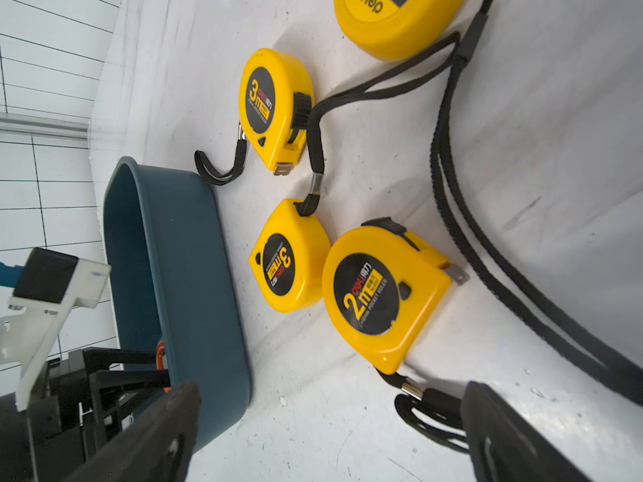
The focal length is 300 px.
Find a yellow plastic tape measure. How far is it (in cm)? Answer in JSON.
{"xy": [397, 1], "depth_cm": 11.2}
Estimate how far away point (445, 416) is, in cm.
13.6
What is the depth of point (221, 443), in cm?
32.1
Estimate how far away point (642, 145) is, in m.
0.090
